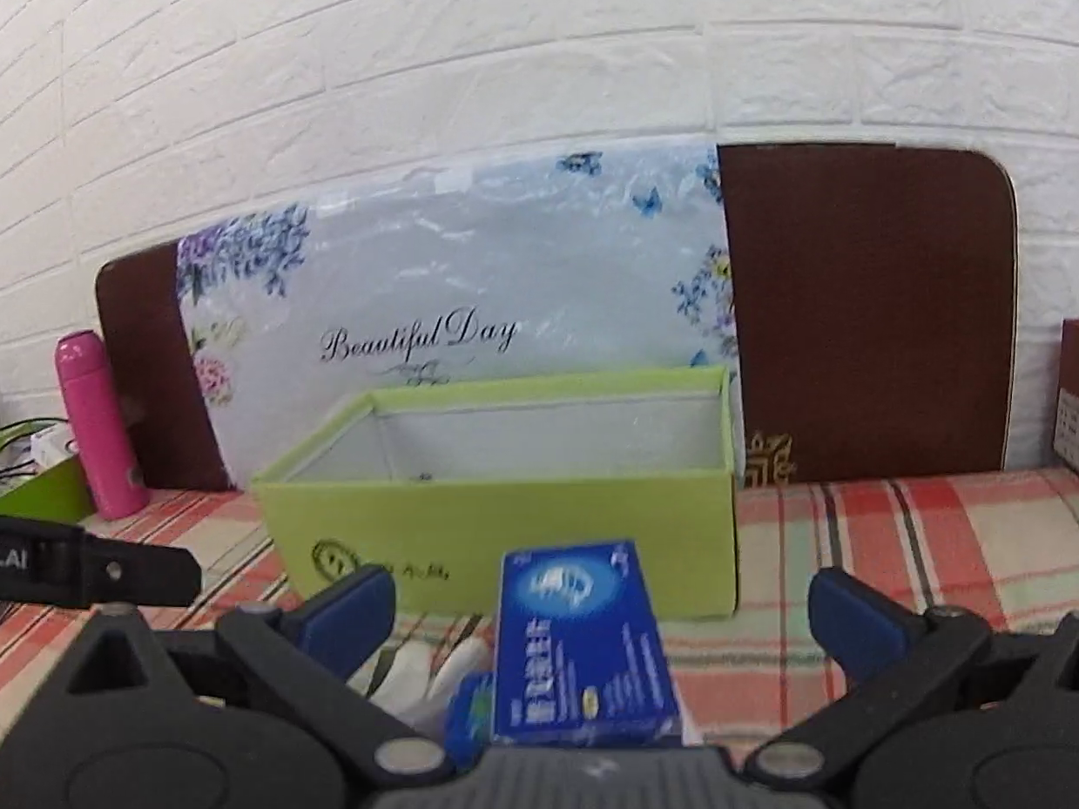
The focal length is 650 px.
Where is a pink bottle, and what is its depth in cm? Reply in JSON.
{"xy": [82, 361], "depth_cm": 49.7}
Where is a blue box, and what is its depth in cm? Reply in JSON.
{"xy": [580, 660], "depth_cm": 20.1}
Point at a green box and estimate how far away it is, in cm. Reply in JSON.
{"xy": [440, 487], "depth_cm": 32.0}
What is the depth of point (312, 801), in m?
0.046
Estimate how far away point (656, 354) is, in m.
0.453
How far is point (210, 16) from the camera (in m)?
0.437
